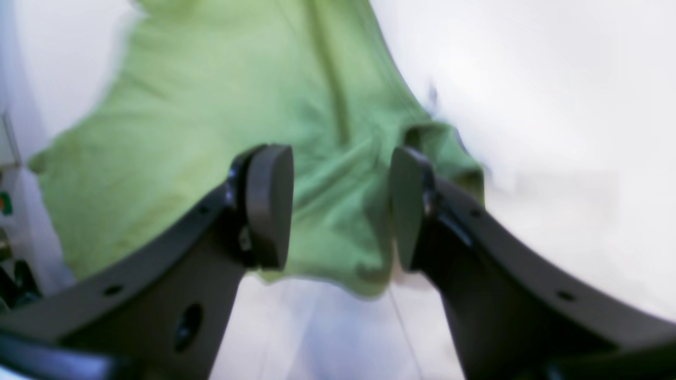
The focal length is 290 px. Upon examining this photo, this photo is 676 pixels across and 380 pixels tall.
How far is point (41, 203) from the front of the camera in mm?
499

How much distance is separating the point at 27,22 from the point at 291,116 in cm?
45.9

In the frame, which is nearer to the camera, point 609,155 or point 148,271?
point 148,271

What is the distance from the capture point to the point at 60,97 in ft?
1.282

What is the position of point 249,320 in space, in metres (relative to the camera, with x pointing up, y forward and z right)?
(-0.143, 0.319, -0.098)

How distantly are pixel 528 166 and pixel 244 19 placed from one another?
0.240 m

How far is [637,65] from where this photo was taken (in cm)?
14.1

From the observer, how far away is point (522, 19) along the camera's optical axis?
157 mm

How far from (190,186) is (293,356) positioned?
21.1 centimetres

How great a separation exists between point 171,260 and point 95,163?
0.438 m

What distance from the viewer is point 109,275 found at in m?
0.059

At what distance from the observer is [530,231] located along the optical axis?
18.2 cm

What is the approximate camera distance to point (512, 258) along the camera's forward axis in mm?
62

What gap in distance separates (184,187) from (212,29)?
0.536ft

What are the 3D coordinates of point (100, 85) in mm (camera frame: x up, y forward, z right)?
(127, 347, -288)

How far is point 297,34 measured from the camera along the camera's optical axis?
0.219 metres

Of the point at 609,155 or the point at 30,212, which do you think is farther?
the point at 30,212

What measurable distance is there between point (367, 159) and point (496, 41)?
103 millimetres

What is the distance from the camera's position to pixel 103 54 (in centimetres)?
33.1

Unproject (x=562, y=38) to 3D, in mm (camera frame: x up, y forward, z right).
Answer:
(80, 151, 118)

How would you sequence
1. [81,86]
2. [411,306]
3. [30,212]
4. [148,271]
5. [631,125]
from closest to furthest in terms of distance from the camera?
1. [148,271]
2. [631,125]
3. [411,306]
4. [81,86]
5. [30,212]

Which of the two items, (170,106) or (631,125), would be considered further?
(170,106)

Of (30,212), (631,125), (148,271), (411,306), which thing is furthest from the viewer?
(30,212)
